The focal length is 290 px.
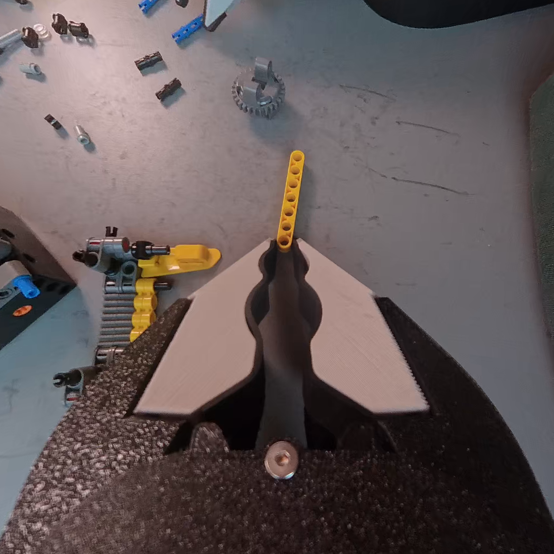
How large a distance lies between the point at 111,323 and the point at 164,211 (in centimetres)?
6.3

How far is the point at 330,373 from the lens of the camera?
7.2 cm

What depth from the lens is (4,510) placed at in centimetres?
13.4

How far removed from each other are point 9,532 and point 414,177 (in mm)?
192

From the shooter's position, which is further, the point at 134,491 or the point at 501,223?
the point at 501,223

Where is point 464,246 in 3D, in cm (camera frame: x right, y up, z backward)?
(10.1, 1.7, -15.1)

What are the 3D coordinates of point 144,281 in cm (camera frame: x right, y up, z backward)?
(-6.3, -0.2, -14.6)

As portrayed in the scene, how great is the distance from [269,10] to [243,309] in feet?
0.675

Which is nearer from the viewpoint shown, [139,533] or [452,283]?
[139,533]

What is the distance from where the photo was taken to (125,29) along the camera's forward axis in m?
0.188

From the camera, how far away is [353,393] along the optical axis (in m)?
0.067

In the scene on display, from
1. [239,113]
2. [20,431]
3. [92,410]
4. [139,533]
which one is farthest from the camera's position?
[239,113]

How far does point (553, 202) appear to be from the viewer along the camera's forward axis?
0.467 feet

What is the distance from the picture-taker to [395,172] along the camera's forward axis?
0.531ft

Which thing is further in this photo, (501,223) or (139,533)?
(501,223)

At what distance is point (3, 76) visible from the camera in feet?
0.598

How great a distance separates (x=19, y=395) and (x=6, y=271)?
6.3 cm

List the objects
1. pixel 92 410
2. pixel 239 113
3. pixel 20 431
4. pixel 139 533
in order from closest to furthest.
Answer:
pixel 139 533, pixel 92 410, pixel 20 431, pixel 239 113

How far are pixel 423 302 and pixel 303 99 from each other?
136 millimetres

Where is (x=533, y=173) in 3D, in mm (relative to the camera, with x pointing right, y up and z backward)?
(143, 58, -155)

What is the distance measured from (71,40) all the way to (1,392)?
8.07 inches

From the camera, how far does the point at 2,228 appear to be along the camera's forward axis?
5.43 inches

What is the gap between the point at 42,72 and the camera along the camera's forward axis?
0.182 meters
